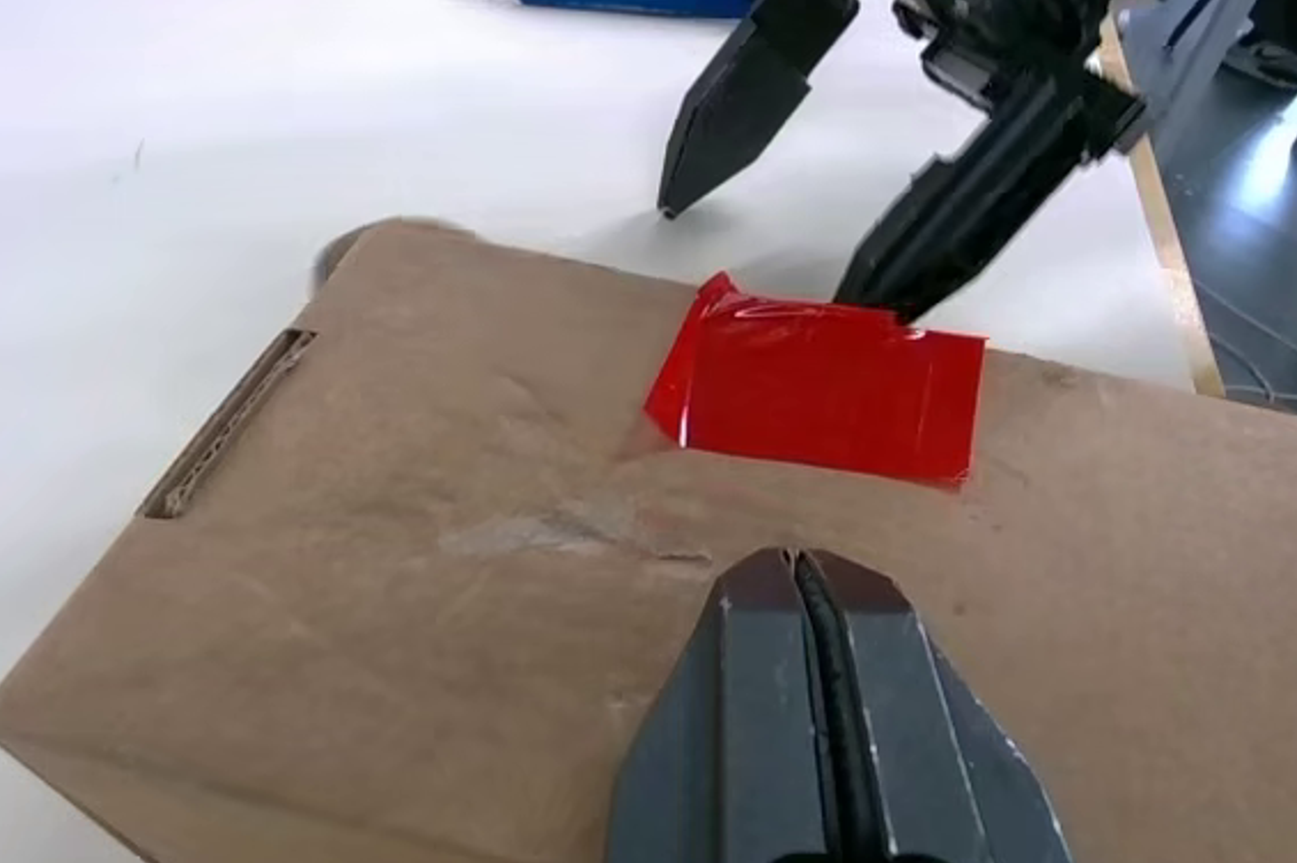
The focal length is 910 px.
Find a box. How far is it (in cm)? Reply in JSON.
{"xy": [347, 685], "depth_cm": 9.5}
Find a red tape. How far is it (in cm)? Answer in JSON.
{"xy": [811, 384], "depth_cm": 12.7}
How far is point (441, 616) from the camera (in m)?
0.102
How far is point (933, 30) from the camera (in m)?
0.196
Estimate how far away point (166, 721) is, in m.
0.091
